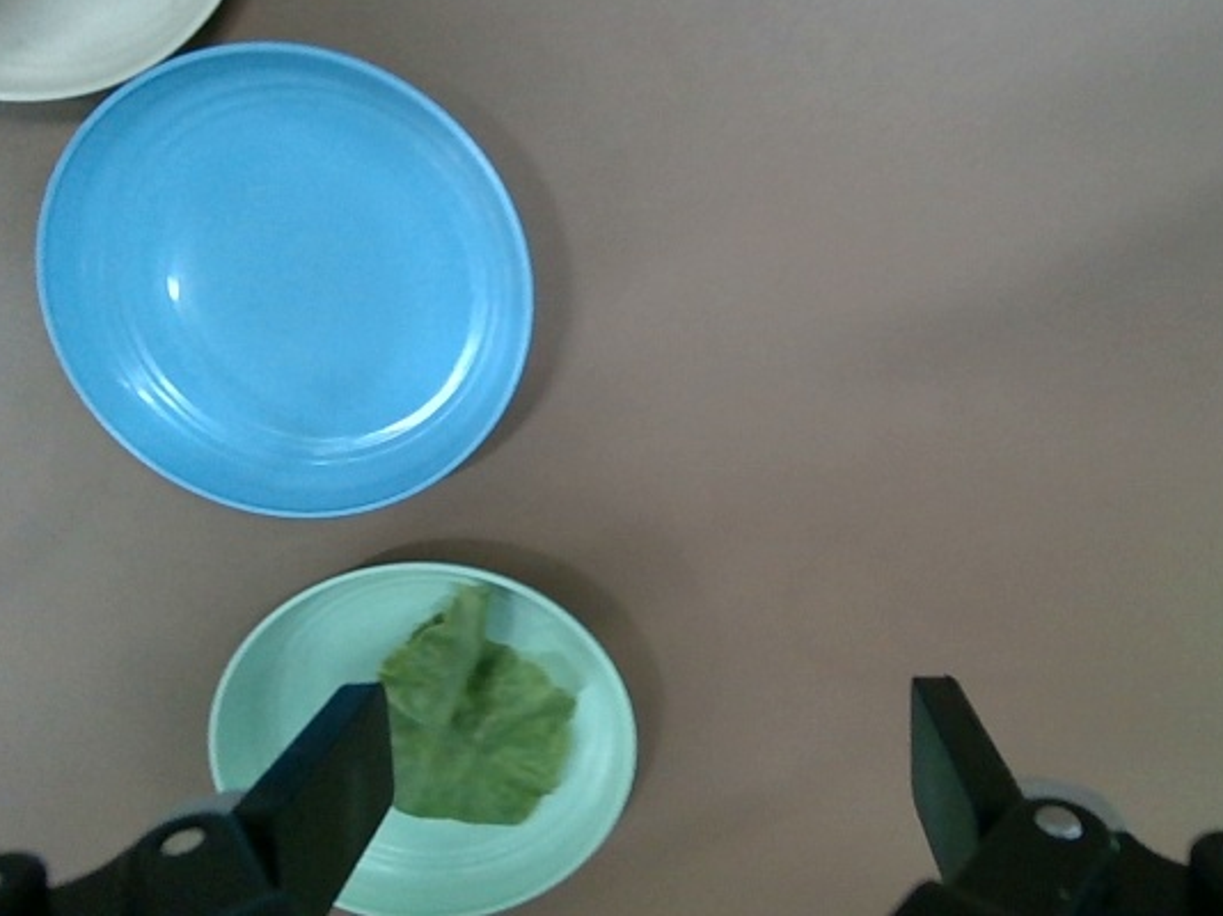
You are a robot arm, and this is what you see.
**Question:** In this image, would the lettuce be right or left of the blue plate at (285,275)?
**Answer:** Right

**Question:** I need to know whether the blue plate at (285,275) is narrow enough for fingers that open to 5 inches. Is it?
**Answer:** No

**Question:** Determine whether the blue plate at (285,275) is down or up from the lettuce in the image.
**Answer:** Up

